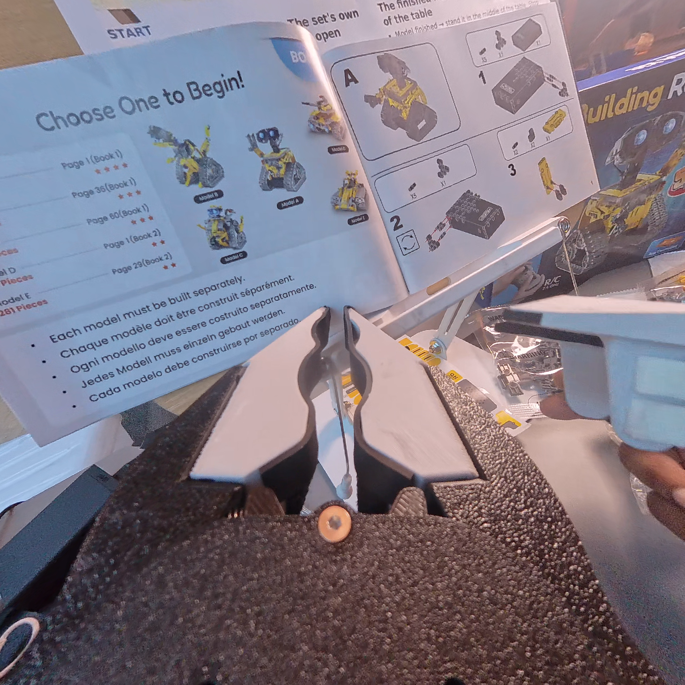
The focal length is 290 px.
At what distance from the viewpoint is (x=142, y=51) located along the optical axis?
0.366 ft

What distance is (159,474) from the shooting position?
64 millimetres

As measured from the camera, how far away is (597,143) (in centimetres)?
29.3

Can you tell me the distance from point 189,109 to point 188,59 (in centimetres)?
1.9

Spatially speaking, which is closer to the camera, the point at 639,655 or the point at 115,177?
the point at 639,655

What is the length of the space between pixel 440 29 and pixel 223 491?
24.6 cm

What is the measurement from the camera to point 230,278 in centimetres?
13.0

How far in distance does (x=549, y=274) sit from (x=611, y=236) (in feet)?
0.261

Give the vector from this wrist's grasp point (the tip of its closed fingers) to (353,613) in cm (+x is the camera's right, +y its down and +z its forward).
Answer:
(0.2, 5.4, -11.1)

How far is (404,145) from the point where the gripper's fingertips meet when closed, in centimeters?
10.0

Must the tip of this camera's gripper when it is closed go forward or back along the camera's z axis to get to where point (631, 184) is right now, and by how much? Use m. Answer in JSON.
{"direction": "forward", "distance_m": 0.172}

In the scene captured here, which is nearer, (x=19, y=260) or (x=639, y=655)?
(x=639, y=655)

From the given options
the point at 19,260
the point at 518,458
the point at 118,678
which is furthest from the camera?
the point at 19,260

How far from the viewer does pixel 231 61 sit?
0.391 feet

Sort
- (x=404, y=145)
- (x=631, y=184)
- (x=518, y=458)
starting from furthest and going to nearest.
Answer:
(x=631, y=184) > (x=404, y=145) > (x=518, y=458)

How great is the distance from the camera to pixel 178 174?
119 millimetres

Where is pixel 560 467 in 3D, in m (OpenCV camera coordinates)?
(0.174, 0.100, 0.229)

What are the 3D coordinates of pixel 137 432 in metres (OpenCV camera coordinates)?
(-1.006, 0.441, 1.408)

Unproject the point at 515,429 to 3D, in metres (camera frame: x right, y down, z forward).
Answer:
(0.149, 0.075, 0.248)

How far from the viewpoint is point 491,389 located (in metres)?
0.297

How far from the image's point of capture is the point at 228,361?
13.4 centimetres

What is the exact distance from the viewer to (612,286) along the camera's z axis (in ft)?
1.244

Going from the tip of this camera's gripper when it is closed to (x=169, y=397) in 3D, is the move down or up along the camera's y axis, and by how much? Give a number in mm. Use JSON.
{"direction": "down", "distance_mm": 39}

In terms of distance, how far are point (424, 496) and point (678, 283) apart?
42.7 cm

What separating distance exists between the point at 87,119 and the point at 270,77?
7.3 cm

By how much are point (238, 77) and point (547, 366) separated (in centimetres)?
33.3

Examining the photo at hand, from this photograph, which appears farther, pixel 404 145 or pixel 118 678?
pixel 404 145
